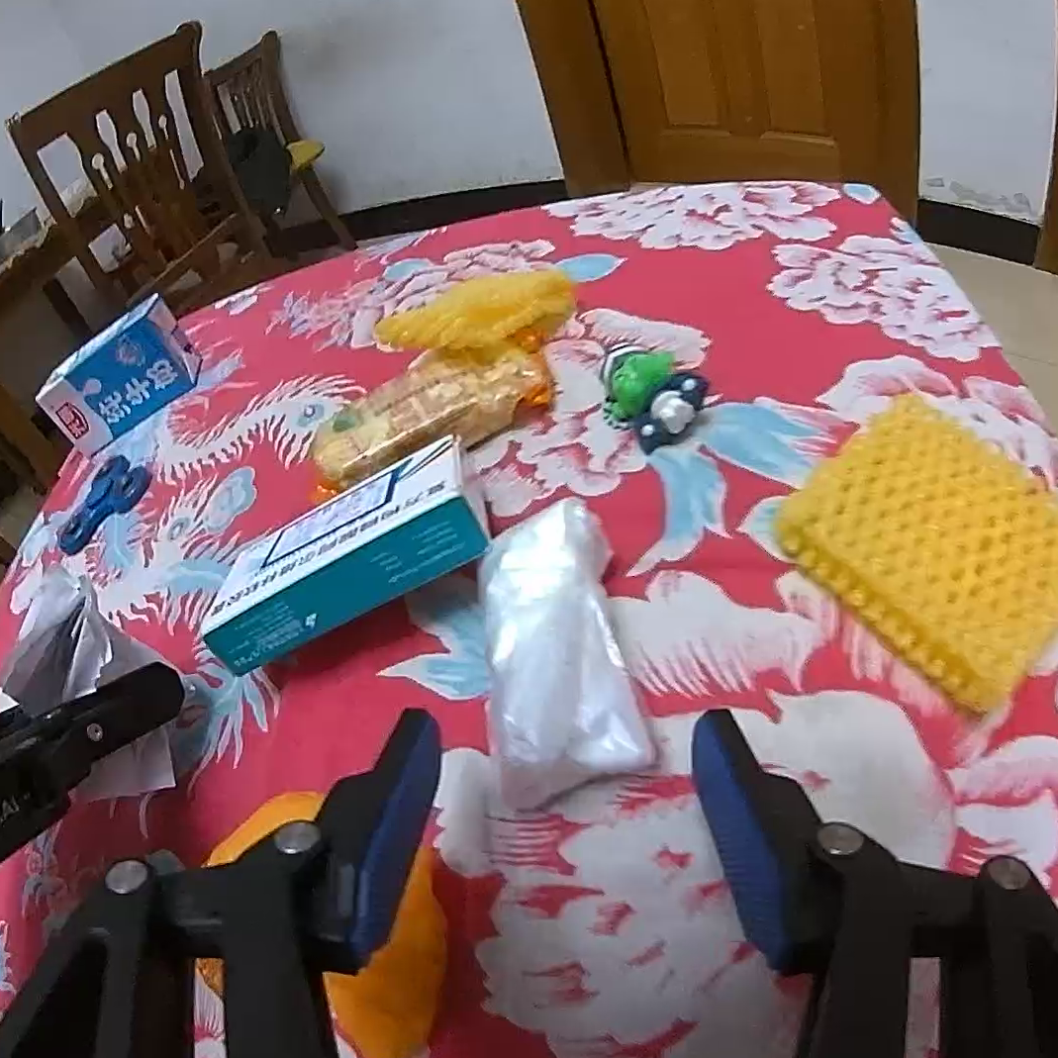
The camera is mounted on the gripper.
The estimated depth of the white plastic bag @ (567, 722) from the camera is 5.0 inches.
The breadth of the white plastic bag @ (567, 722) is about 1.1 inches.
